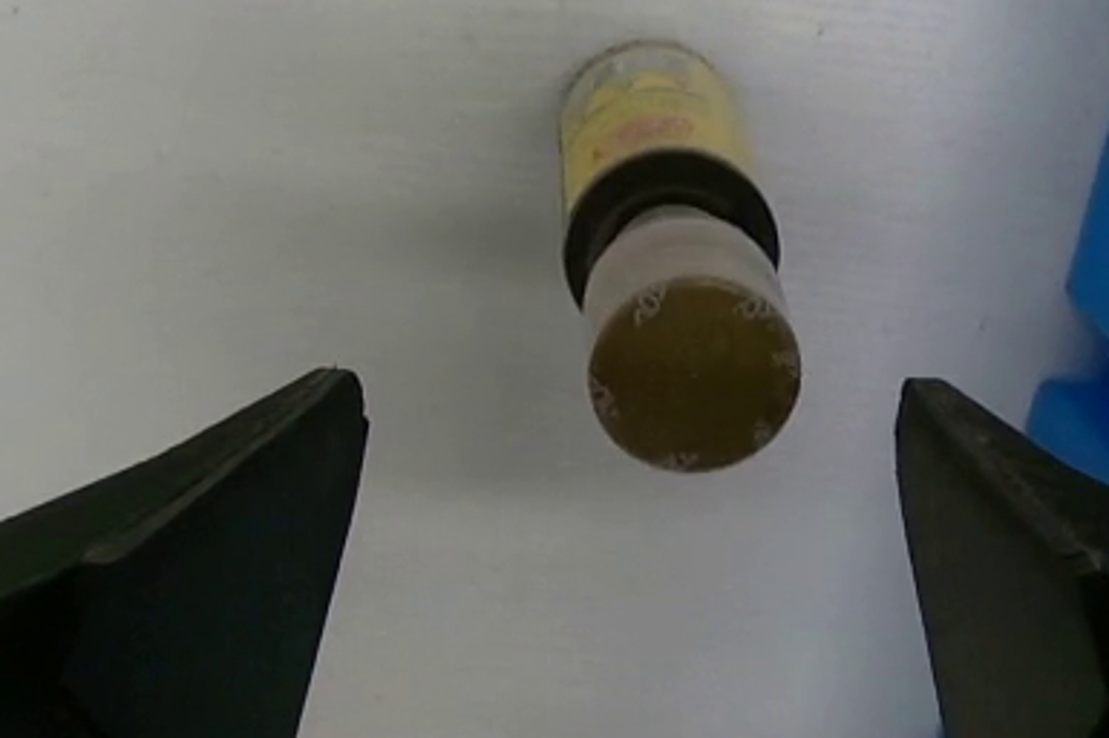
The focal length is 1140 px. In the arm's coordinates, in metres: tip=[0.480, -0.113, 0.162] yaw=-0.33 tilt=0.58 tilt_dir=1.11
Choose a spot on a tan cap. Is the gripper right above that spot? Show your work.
Tan cap: pixel (695, 361)
Spot straight below the gripper: (623, 400)
Gap right in the picture ≈ 0.009 m
Gap up in the picture ≈ 0.006 m
Picture right, in the arm's axes = (cos(yaw), sin(yaw)) = (cos(-0.33), sin(-0.33)) = (0.946, -0.324)
Picture up, in the arm's axes = (-sin(yaw), cos(yaw)) = (0.324, 0.946)
Move = gap right * picture right + gap up * picture up = 0.009 * (0.946, -0.324) + 0.006 * (0.324, 0.946) = (0.010, 0.003) m
Target = tip + move = (0.480, -0.113) + (0.010, 0.003) = (0.490, -0.110) m
Length of the move = sqrt(0.010^2 + 0.003^2) = 0.010 m
Lined up (within 0.02 m)? 0.010 < 0.02, so yes
